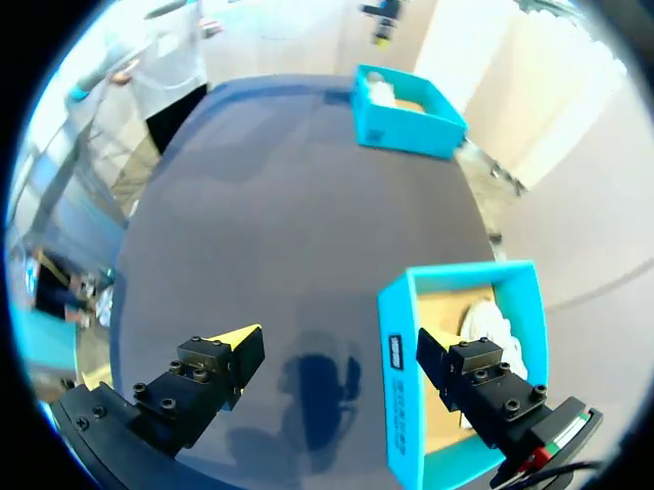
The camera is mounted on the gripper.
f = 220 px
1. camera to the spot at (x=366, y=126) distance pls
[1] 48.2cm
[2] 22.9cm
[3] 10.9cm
[1]
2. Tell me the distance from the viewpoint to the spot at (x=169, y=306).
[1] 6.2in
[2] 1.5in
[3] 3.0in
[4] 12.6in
[4]
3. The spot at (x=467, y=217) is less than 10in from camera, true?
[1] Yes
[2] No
[2]
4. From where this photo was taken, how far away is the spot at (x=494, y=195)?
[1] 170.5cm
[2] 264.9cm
[1]
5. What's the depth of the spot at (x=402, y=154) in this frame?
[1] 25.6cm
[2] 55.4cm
[2]
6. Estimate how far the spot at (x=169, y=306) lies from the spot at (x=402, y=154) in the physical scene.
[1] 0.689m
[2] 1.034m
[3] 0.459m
[1]
